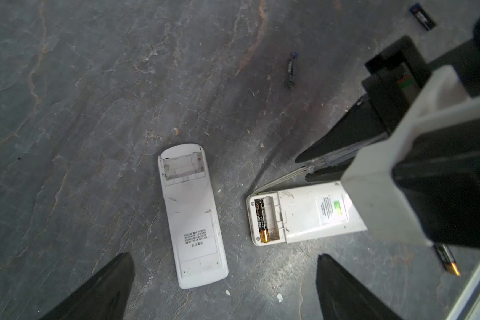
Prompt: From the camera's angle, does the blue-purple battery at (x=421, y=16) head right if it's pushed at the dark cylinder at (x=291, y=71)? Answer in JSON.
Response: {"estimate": "no"}

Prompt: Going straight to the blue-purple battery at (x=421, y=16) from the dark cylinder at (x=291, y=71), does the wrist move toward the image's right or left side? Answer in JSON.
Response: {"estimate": "right"}

